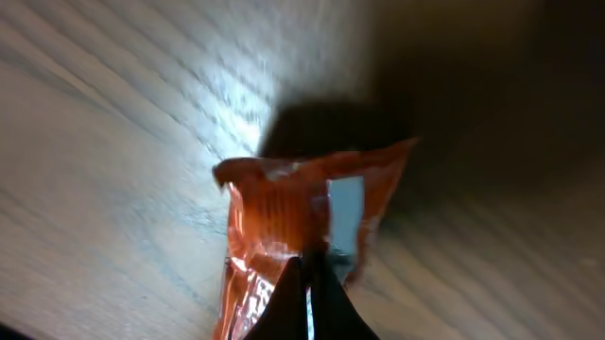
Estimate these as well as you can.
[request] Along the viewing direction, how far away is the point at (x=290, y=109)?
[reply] I'd say 8.7 cm.
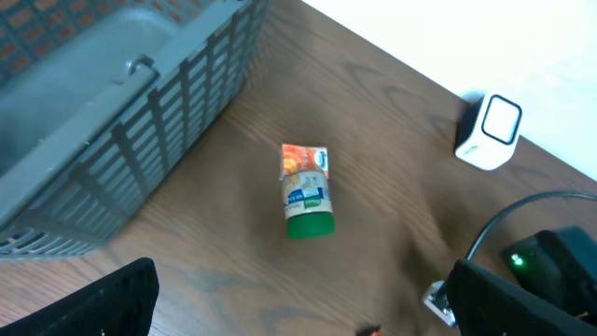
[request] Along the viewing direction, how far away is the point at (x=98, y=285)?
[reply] I'd say 7.5 cm.
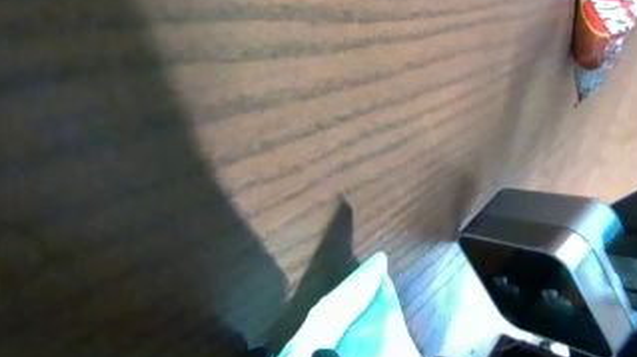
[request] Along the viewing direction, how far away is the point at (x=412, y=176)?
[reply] I'd say 13.2 cm.
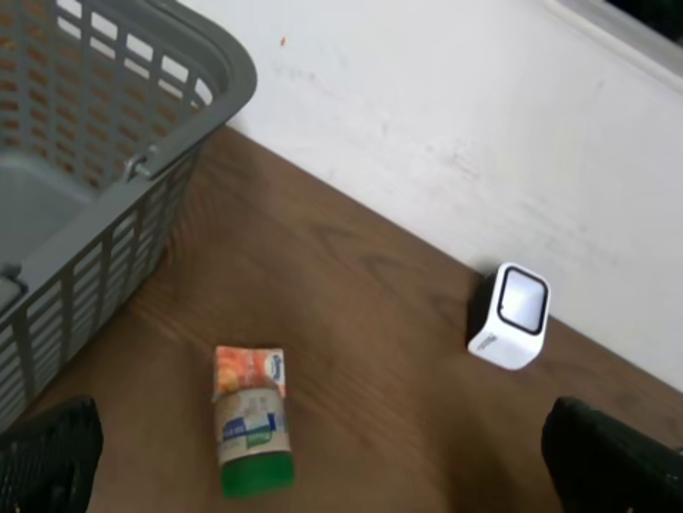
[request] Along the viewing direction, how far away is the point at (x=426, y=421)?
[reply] I'd say 56.4 cm.
